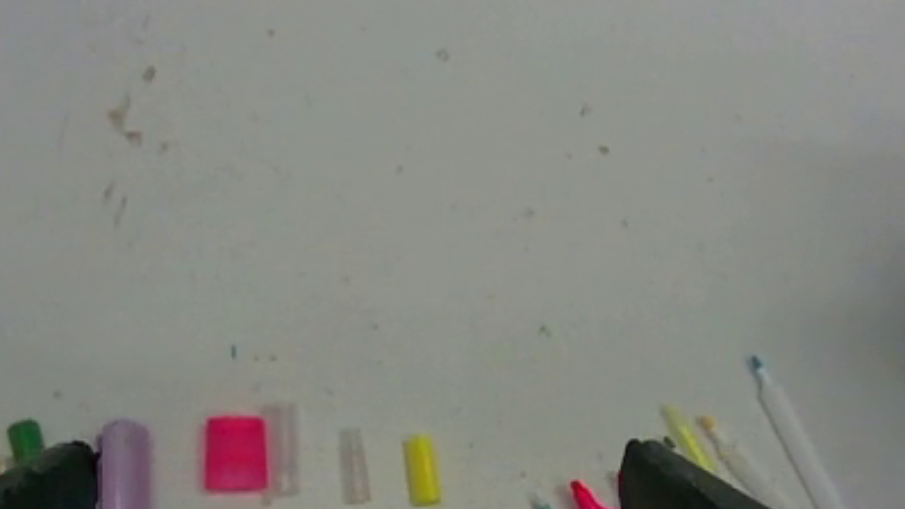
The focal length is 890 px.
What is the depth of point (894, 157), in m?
0.589
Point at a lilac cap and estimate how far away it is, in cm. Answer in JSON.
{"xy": [123, 444], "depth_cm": 35.8}
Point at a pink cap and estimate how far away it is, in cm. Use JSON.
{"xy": [235, 441], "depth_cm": 38.0}
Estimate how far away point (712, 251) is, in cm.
51.3
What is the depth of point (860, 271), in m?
0.542
